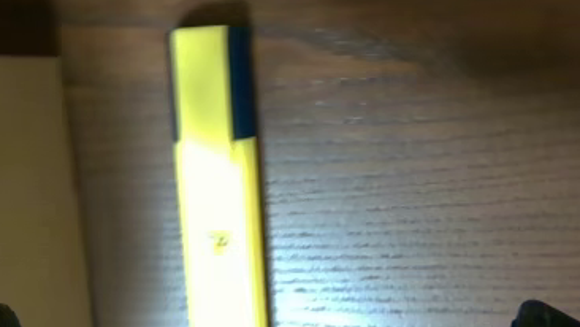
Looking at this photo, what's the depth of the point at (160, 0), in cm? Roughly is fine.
It's roughly 16 centimeters from the lens.
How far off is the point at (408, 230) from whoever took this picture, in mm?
161 millimeters or so.
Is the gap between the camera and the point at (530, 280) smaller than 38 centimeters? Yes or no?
yes
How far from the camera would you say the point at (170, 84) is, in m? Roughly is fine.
It's 0.16 meters away.
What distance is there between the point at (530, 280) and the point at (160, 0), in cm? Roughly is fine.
About 14 centimeters, straight-line.
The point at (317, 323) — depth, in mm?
Roughly 172 millimeters from the viewpoint.
